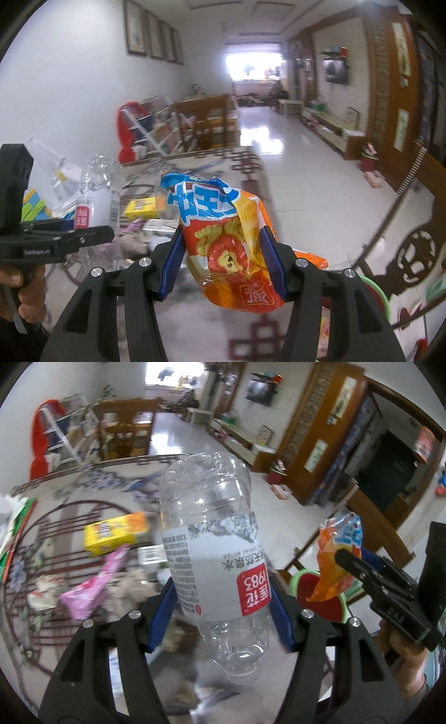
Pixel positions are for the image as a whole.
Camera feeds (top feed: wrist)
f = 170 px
Query: Seen from the camera, which is farther off, the orange snack bag at [231, 245] or pixel [99, 74]? Reply in plain English.
Result: Comparing how far the orange snack bag at [231, 245] and pixel [99, 74] are from the camera, the farther is pixel [99, 74].
Query: What's the distance from my viewpoint to pixel [195, 223]? Reply in plain English.
Result: Along the camera's viewing axis, pixel [195, 223] is 9.9 cm out.
Query: Report the point-to-point distance between pixel [206, 108] and the orange snack bag at [231, 245]. Reply in plain English.
Result: As the crow flies, pixel [206, 108] to the orange snack bag at [231, 245] is 120.1 cm.
Query: Who is nearer to the camera, pixel [294, 206] or pixel [271, 173]? Reply in plain English.
Result: From the camera's viewpoint, the closer of pixel [294, 206] and pixel [271, 173] is pixel [294, 206].
Query: Now find how far pixel [271, 173] is from pixel [195, 223]. Reply in plain English.
Result: The direct distance between pixel [195, 223] and pixel [271, 173] works out to 192.8 cm.
